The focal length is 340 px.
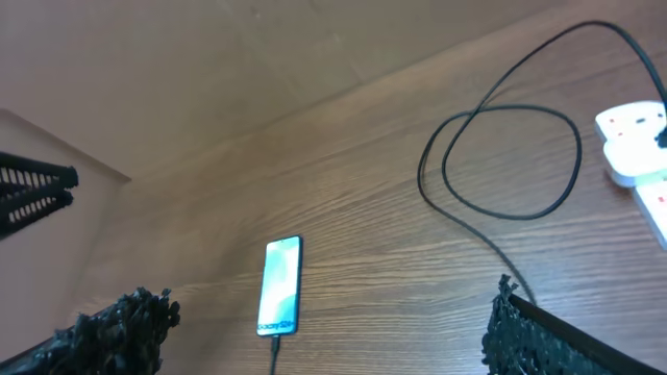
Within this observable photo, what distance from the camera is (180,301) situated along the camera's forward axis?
2.223ft

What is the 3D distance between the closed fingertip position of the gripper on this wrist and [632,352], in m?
0.378

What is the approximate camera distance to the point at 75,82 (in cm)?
76.0

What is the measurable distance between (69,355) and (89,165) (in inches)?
47.01

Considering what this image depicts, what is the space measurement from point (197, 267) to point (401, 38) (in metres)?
0.609

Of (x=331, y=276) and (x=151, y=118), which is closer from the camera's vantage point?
(x=331, y=276)

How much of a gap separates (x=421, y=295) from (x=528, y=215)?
6.58 inches

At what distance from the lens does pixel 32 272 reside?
85.9 centimetres

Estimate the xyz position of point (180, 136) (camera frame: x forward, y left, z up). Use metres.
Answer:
(0.896, 0.398, 0.131)

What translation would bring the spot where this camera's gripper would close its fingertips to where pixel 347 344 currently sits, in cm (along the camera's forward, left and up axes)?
(36.3, -2.3, -18.0)

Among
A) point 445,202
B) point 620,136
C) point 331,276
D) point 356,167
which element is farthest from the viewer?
point 356,167

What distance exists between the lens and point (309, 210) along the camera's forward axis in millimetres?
614

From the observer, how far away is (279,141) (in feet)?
2.520

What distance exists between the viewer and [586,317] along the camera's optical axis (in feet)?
1.125

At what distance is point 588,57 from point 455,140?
0.210 metres

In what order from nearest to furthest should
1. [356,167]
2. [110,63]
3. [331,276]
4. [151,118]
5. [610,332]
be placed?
[610,332] → [331,276] → [356,167] → [110,63] → [151,118]

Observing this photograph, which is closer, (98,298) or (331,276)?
(331,276)

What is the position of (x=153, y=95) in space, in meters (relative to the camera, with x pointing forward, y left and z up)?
(0.778, 0.409, 0.210)

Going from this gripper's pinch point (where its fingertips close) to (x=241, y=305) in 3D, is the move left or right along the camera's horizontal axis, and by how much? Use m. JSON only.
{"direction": "left", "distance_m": 0.155}

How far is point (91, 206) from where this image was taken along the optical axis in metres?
1.027

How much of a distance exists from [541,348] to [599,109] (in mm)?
490

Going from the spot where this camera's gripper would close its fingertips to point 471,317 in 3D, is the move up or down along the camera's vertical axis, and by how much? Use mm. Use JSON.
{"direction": "down", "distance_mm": 120}

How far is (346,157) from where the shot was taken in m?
0.631

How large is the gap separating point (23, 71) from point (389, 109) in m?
0.805

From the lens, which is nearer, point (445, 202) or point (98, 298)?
point (445, 202)

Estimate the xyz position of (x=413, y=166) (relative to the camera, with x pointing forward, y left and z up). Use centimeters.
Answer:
(54.3, -13.3, 3.2)

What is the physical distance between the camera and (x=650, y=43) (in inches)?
17.34
